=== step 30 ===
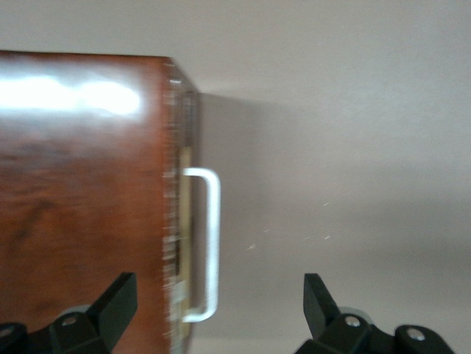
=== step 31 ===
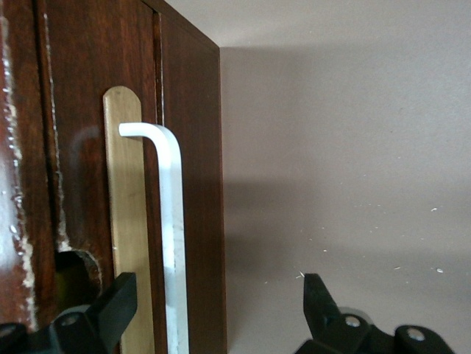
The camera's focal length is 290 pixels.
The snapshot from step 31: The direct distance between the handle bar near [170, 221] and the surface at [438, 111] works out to 23.5 cm.
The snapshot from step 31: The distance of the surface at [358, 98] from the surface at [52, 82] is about 23.4 cm.
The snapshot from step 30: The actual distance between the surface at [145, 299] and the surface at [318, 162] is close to 30.9 cm.
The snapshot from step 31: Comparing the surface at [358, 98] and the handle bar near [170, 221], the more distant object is the surface at [358, 98].
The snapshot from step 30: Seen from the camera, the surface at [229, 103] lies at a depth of 42.1 cm.
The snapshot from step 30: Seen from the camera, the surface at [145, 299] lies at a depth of 24.2 cm.
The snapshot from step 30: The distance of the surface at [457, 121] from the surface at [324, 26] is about 24.8 cm.
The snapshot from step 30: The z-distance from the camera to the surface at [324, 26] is 40.5 cm.
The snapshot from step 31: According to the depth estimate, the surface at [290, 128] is 28.0 cm from the camera.
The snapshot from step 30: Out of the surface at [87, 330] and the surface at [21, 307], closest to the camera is the surface at [87, 330].
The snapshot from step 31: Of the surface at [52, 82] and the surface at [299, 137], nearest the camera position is the surface at [52, 82].
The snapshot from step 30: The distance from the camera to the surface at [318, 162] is 43.7 cm.
